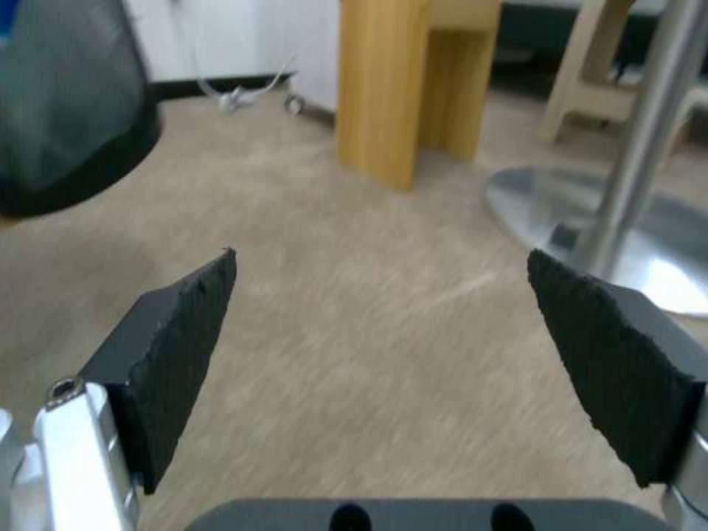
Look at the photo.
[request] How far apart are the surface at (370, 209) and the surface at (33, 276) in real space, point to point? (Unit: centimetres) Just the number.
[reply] 56.7
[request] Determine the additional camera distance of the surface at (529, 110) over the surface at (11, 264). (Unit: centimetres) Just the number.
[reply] 99.9
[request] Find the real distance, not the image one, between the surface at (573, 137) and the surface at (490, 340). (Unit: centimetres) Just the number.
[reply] 107.9
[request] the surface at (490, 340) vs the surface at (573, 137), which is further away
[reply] surface at (573, 137)
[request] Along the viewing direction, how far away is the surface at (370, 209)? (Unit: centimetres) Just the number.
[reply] 75.8
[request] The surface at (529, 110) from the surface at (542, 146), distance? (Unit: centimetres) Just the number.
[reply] 44.6
